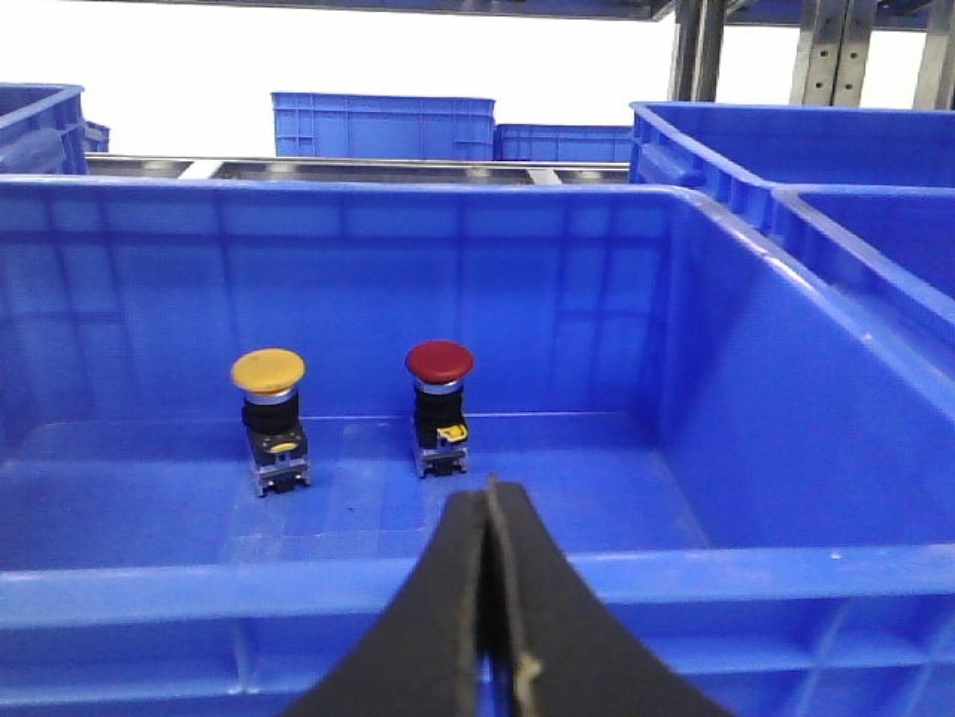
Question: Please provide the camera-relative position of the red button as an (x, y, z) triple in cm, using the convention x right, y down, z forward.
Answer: (-2.4, 1.1, 40.2)

